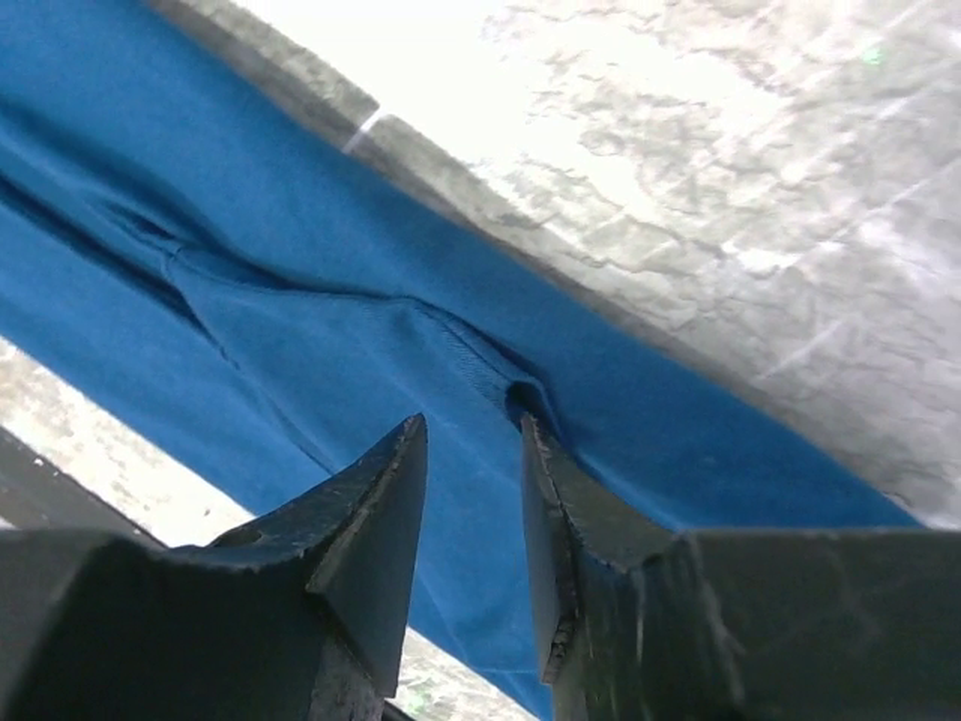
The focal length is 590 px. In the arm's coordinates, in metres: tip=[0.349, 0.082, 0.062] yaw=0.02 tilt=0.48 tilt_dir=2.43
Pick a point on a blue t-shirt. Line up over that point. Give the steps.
Blue t-shirt: at (302, 332)
Going straight down, the gripper lands at: (509, 374)
Error right in the image ~ -0.071 m
Error up in the image ~ 0.000 m
Image right, in the arm's axes = (cos(yaw), sin(yaw)) = (cos(0.02), sin(0.02)) = (1.000, 0.020)
Image up, in the arm's axes = (-sin(yaw), cos(yaw)) = (-0.020, 1.000)
Move = error right * image right + error up * image up = -0.071 * (1.000, 0.020) + 0.000 * (-0.020, 1.000) = (-0.071, -0.001) m
Goal = tip + move = (0.349, 0.082) + (-0.071, -0.001) = (0.278, 0.081) m
Length of the move = sqrt((-0.071)**2 + (-0.001)**2) = 0.071 m
Lined up before the move (within 0.02 m)? 0.071 >= 0.02, so no
